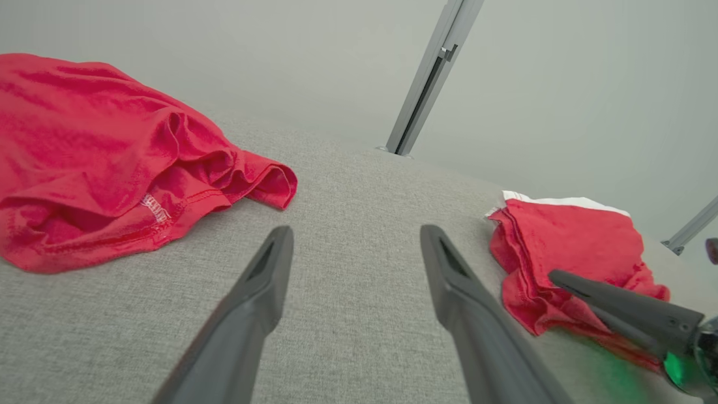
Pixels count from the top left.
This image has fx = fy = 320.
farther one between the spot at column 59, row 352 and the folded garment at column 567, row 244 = the folded garment at column 567, row 244
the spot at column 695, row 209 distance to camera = 0.96 metres
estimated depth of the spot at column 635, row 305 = 0.18 metres
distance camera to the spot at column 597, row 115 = 0.76 metres
